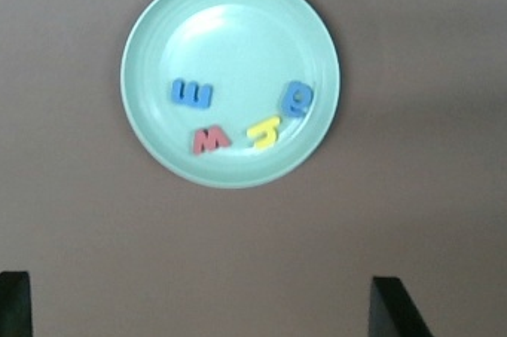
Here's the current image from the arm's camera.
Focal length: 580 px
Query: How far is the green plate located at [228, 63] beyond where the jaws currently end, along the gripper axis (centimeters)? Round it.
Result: The green plate lies ahead of the gripper tips, along the gripper axis, by 38 cm.
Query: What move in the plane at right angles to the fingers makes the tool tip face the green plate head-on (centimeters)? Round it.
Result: Centering the claw on the green plate means moving it 0 cm to the right and 5 cm up.
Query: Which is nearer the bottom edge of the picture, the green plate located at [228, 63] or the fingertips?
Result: The fingertips are nearer the bottom of the picture than the green plate located at [228, 63].
